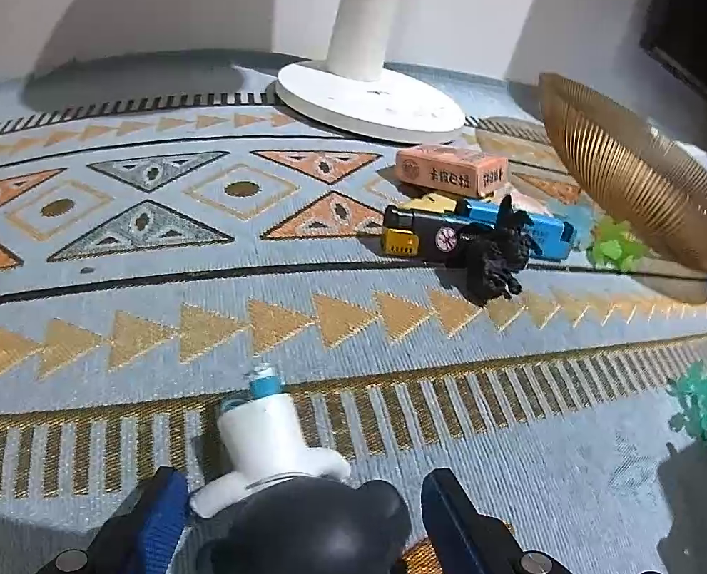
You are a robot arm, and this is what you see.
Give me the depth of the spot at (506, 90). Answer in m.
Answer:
Close to 0.473 meters.
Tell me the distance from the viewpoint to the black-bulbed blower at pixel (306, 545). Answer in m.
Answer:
Maybe 0.080 meters.
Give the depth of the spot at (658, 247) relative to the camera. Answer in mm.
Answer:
Approximately 281 millimeters.
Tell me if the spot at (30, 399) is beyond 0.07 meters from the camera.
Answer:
Yes
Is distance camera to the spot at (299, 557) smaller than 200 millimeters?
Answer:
Yes
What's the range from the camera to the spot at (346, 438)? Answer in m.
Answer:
I'd estimate 0.136 meters.
